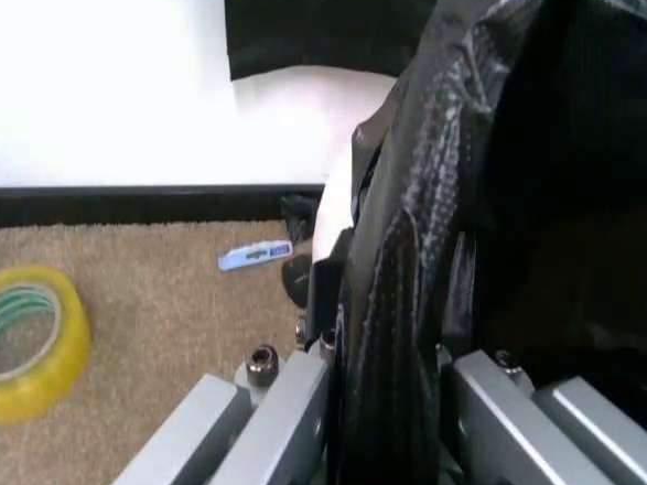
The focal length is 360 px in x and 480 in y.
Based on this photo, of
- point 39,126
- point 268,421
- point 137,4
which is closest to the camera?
point 268,421

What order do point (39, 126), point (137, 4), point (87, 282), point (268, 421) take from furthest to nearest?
point (87, 282), point (39, 126), point (137, 4), point (268, 421)

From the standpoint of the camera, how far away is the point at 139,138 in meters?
0.433

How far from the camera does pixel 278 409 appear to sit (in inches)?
2.87

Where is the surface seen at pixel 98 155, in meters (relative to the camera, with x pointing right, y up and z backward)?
(-0.273, 0.079, -0.436)

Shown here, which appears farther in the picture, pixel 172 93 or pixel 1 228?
pixel 1 228

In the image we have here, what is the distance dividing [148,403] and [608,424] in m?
0.439

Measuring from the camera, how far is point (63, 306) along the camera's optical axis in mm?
398

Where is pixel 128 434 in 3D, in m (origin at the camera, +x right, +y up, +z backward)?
(-0.213, -0.158, -0.387)

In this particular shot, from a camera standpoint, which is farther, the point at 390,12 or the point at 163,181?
the point at 163,181

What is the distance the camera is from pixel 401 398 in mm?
73

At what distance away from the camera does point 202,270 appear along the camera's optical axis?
50.1 centimetres

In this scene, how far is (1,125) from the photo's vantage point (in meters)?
0.387

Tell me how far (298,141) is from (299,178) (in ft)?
0.174

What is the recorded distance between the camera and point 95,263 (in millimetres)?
474

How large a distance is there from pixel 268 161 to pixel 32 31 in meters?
0.261

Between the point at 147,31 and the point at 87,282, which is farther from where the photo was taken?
the point at 87,282

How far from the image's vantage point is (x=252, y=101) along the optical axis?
43.5cm

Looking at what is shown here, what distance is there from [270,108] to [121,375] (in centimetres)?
29.6

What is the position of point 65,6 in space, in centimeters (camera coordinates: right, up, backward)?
(-23.7, 16.3, -33.1)

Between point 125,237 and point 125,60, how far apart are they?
200 mm

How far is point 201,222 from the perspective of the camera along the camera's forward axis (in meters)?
0.535

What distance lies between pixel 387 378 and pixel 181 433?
0.137 ft
